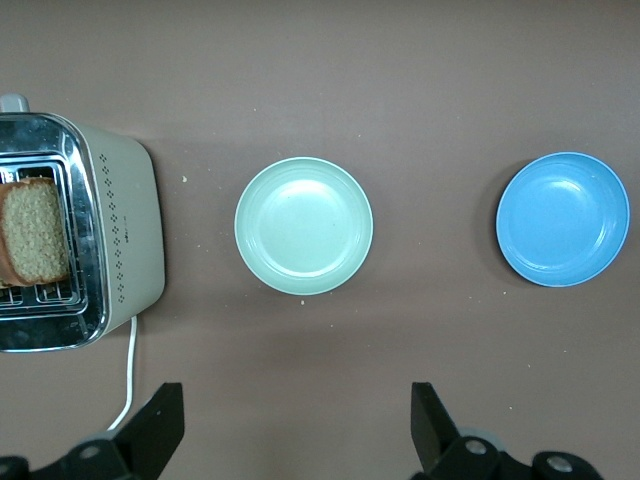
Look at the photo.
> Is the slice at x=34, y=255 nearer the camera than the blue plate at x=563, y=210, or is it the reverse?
The slice.
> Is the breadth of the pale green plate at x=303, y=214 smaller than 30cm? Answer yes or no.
Yes.
